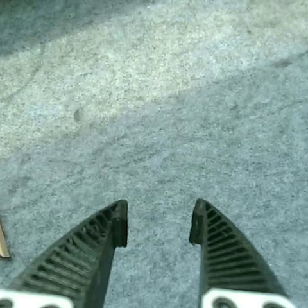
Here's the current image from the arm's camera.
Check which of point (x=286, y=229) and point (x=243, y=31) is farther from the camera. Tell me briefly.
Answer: Of point (x=286, y=229) and point (x=243, y=31), the one farther from the camera is point (x=243, y=31).
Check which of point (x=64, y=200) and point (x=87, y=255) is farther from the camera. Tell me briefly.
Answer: Of point (x=64, y=200) and point (x=87, y=255), the one farther from the camera is point (x=64, y=200).
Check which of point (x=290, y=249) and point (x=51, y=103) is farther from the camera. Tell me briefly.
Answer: Of point (x=290, y=249) and point (x=51, y=103), the one farther from the camera is point (x=51, y=103).
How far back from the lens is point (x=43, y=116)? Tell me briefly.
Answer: The depth of point (x=43, y=116) is 22.3 centimetres.
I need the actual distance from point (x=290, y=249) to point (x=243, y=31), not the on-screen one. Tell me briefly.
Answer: Between point (x=290, y=249) and point (x=243, y=31), the distance is 16.7 centimetres.
